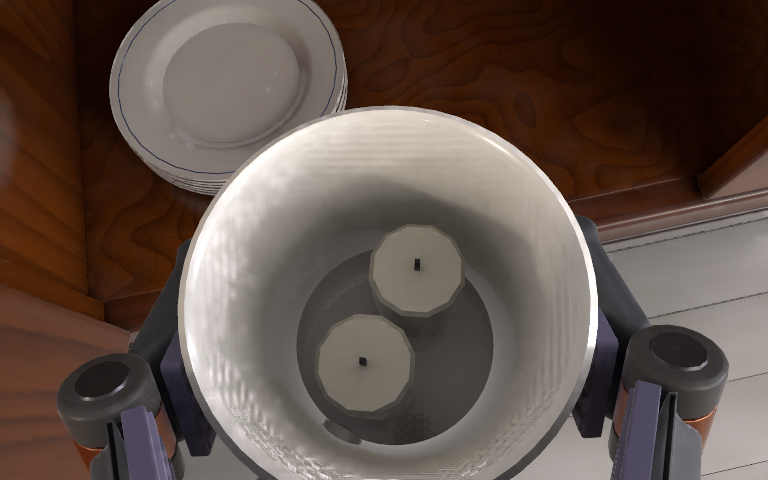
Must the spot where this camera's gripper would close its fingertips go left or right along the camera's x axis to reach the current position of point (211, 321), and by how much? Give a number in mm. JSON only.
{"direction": "left", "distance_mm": 32}

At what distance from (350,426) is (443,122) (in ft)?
0.275

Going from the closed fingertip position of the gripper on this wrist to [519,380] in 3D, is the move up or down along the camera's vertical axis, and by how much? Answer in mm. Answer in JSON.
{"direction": "down", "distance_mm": 18}

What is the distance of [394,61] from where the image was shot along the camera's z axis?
50.1 centimetres

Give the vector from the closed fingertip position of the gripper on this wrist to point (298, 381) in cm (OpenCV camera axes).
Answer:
(-2.3, 2.5, 1.8)

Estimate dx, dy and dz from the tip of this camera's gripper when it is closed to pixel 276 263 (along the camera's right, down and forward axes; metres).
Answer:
(-0.026, -0.006, 0.002)

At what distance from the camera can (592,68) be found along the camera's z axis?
491 mm

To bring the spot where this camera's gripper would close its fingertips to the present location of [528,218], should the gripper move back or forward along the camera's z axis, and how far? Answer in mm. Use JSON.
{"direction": "back", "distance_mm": 20}

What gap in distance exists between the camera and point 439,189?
5.26 inches

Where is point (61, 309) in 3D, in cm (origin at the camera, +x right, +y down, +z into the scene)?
(-18.7, 4.0, 34.9)

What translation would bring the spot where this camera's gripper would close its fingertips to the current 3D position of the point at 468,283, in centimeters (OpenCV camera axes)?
(2.2, 0.0, 2.8)

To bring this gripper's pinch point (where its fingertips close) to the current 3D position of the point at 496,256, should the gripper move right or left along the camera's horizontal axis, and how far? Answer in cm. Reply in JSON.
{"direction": "right", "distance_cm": 2.5}

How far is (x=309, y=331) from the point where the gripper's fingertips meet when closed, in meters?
0.036

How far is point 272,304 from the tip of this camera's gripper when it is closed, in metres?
0.028

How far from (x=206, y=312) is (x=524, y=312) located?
2.66 inches

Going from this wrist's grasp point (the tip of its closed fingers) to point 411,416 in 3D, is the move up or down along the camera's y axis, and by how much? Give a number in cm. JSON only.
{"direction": "down", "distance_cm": 3.4}

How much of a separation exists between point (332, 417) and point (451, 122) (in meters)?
0.084

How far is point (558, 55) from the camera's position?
0.496 meters

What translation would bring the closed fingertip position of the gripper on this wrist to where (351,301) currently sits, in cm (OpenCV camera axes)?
(-1.0, 0.5, 2.8)

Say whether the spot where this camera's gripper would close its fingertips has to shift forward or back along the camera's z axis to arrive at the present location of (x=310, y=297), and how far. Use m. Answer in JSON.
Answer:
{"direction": "forward", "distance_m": 0.029}
